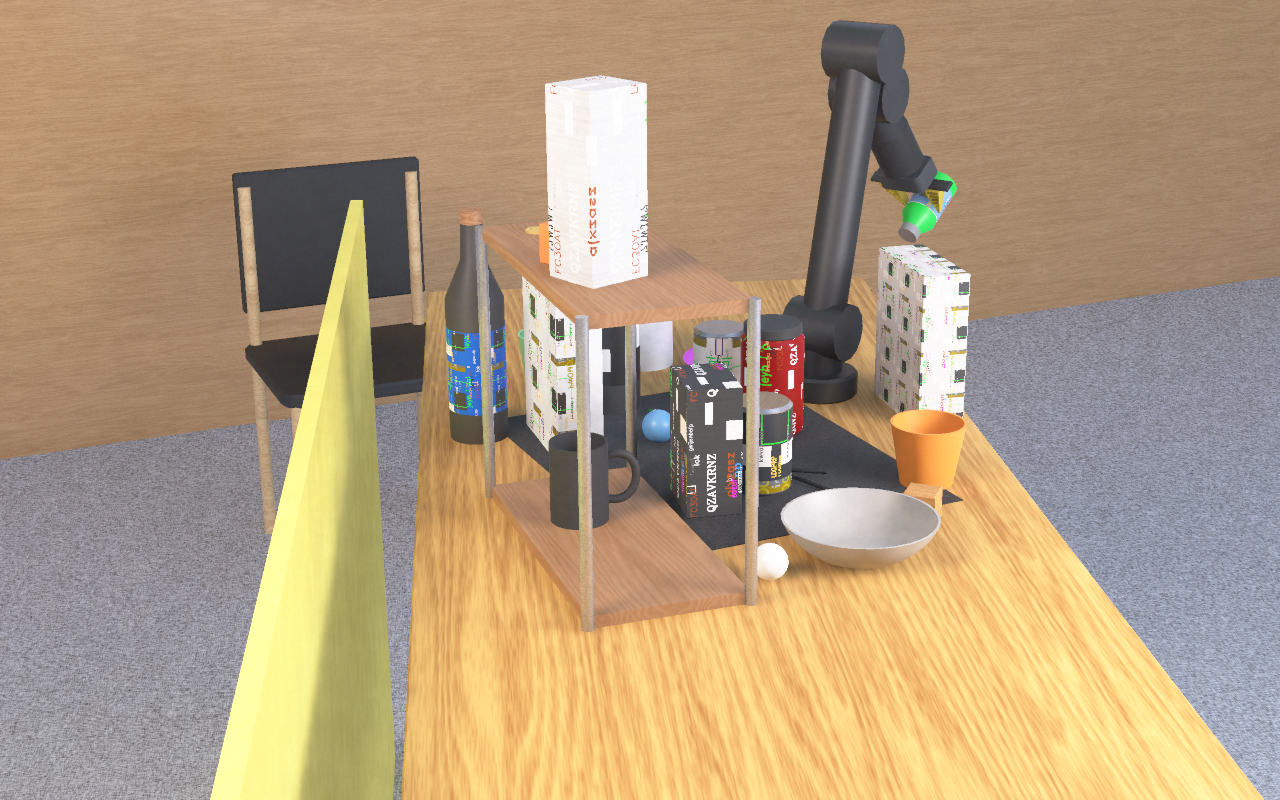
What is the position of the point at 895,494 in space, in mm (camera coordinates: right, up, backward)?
(290, -107, -2136)

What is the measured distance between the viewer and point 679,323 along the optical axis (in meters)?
2.927

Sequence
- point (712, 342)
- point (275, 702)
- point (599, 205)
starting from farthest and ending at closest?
point (712, 342) → point (599, 205) → point (275, 702)

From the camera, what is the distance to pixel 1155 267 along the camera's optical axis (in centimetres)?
618.7

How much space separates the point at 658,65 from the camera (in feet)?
17.264

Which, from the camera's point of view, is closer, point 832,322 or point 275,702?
point 275,702

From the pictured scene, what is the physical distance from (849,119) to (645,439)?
51.0cm

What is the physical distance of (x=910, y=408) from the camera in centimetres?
247.1

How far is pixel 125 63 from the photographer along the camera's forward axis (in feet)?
15.368

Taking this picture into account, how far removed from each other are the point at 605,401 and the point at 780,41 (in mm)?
3083

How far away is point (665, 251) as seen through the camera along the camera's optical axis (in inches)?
80.00

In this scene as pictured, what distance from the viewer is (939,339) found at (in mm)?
2418

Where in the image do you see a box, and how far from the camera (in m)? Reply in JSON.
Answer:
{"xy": [597, 180], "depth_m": 1.860}

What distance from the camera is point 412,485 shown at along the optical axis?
4658mm

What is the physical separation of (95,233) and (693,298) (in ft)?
10.737

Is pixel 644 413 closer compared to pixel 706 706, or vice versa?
pixel 706 706

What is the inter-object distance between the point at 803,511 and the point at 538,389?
0.446 meters

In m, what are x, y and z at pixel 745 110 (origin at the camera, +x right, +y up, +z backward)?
(0.304, 0.834, -5.413)
